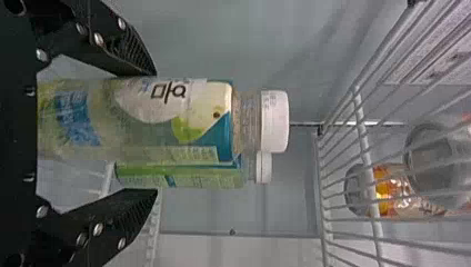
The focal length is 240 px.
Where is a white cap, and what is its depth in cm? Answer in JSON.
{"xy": [276, 106], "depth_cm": 14.5}
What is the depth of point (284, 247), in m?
0.389
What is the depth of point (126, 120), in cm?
14.0
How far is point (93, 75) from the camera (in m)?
0.261
